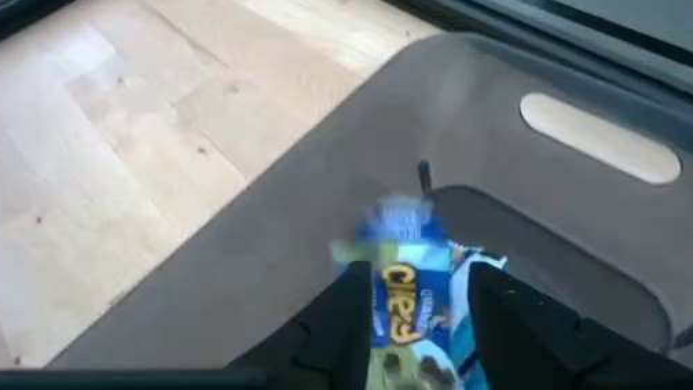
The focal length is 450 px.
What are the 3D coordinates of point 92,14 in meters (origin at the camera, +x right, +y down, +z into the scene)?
(-0.216, -0.154, 0.397)

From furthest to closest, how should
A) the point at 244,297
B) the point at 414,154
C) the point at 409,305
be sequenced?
1. the point at 414,154
2. the point at 244,297
3. the point at 409,305

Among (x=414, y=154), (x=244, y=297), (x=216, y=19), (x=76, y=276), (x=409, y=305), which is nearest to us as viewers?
(x=409, y=305)

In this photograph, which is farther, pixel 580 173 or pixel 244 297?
pixel 580 173

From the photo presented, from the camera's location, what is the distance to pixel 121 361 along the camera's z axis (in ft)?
0.427

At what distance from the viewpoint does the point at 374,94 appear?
15.8cm

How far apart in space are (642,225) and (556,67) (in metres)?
0.093

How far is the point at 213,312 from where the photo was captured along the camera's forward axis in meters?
0.151

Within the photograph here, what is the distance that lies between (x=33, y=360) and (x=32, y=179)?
0.125 metres

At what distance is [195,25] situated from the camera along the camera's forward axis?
13.91 inches

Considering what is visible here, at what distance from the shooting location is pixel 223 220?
0.452 feet

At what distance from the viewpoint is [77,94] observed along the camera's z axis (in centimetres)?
33.6

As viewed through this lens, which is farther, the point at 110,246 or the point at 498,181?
the point at 110,246

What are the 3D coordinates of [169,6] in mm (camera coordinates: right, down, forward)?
(-144, -155, 379)

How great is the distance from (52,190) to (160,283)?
0.201 meters

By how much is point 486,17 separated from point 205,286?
0.715 ft

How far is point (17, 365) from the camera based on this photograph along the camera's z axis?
0.728 feet

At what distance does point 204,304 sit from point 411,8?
0.790 feet

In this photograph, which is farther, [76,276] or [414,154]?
[76,276]

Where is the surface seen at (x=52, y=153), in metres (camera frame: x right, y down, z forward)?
(-0.191, -0.027, 0.304)

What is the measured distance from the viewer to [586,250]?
187 millimetres

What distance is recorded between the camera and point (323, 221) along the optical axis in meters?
0.173

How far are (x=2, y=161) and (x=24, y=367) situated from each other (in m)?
0.157
